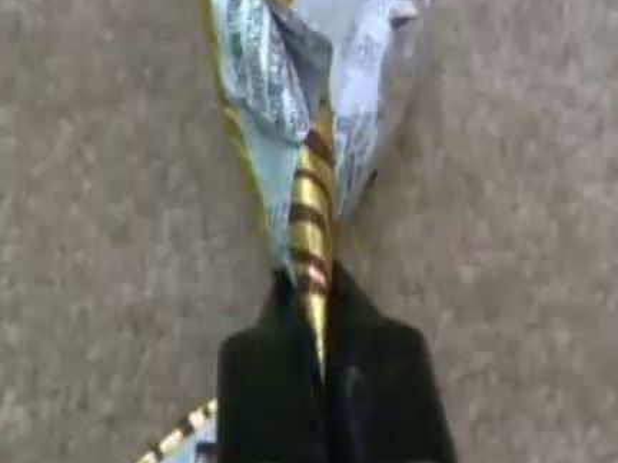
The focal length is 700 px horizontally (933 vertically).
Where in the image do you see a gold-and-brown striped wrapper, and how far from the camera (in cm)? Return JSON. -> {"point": [303, 19], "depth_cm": 13.3}
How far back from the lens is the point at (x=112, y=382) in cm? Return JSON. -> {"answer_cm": 12.8}
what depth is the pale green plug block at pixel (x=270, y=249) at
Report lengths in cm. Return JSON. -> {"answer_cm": null}
